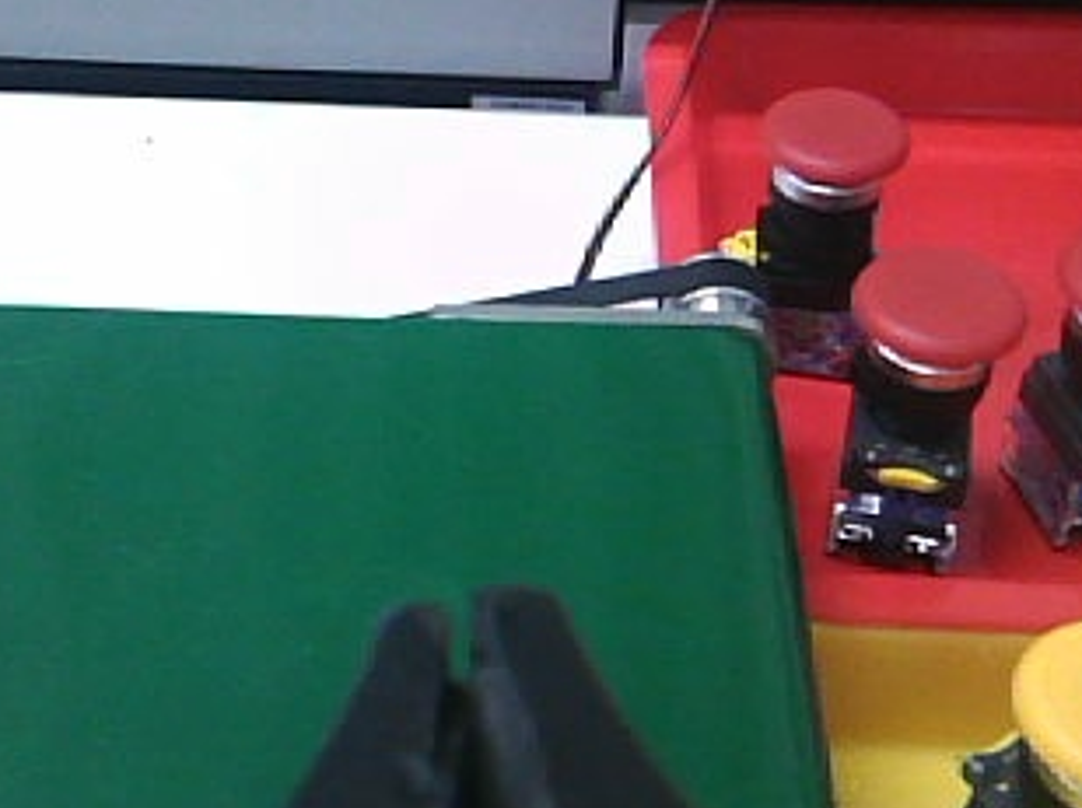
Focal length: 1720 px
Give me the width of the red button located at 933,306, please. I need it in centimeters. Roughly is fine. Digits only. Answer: 4
